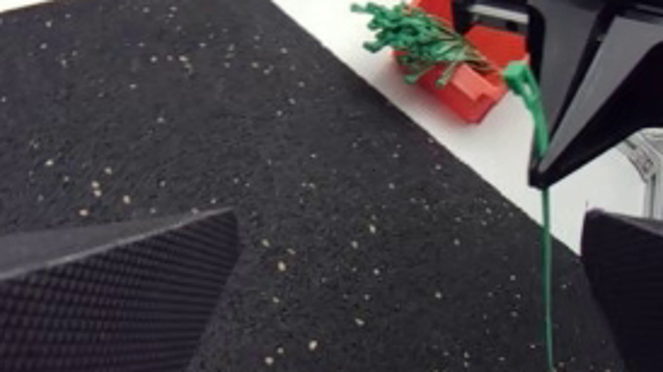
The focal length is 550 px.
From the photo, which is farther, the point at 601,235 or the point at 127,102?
the point at 127,102

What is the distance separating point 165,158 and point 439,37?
319mm

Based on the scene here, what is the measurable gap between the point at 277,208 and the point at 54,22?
24.4 centimetres

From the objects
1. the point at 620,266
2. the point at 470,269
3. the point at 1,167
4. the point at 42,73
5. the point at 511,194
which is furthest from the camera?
the point at 511,194

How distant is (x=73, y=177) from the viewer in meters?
0.333

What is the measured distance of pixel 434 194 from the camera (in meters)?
0.492

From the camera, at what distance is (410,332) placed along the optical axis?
37.5cm

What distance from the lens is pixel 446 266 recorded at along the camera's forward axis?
0.436 meters

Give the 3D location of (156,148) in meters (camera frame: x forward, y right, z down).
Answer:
(0.381, -0.126, -0.023)

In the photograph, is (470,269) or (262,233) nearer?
(262,233)

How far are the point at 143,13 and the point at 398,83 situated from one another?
0.293m

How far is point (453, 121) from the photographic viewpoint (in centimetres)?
61.0

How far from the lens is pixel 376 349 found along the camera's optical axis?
0.354 m

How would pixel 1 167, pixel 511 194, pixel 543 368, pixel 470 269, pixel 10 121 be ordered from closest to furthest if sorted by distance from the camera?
pixel 1 167 < pixel 10 121 < pixel 543 368 < pixel 470 269 < pixel 511 194

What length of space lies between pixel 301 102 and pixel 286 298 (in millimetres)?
206

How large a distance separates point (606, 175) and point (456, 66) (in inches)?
12.25

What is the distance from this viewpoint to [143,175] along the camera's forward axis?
36.2 cm

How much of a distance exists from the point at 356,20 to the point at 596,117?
54.5 centimetres

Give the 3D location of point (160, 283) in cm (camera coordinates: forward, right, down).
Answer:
(8.5, -2.7, 1.6)

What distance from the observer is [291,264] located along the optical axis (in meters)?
0.373

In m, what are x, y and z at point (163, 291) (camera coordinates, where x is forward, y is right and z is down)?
(0.086, -0.027, 0.018)

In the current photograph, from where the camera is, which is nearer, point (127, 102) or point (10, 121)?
point (10, 121)

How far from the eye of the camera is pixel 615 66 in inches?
6.94
